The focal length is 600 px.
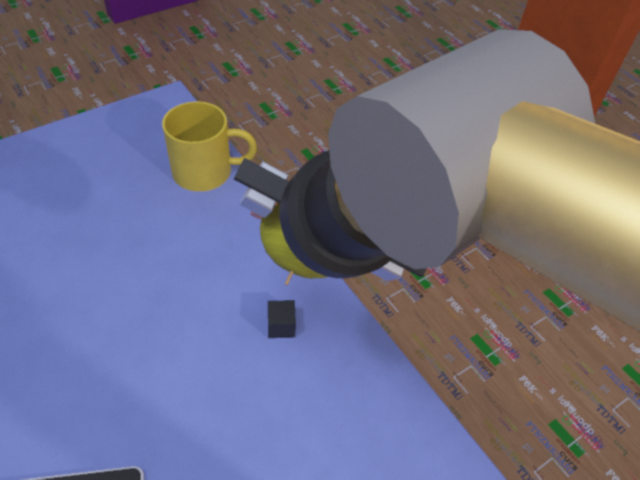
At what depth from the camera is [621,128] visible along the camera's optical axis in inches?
79.85

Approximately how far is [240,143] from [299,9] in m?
0.804

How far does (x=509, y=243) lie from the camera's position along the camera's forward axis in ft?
0.670

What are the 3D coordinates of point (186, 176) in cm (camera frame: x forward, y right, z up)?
(78.3, -17.3, 8.2)

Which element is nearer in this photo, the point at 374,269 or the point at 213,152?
the point at 374,269

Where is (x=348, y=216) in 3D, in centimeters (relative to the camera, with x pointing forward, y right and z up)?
(29.1, 1.4, 1.1)

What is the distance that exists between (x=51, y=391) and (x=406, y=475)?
14.45 inches

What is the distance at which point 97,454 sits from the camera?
58.1 cm

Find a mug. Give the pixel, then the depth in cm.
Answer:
[204,156], 75.6 cm

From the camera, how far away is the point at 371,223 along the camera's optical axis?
0.243 meters

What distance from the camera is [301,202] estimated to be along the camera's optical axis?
0.336 m

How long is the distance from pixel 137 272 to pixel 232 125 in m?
1.284

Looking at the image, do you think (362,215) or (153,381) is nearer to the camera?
(362,215)

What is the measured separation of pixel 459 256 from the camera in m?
1.648

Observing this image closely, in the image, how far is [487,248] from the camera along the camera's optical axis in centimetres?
167.1

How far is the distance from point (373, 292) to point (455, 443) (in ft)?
3.130

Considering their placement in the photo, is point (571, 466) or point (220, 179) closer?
point (220, 179)

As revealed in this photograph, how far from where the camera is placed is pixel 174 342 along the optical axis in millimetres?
661
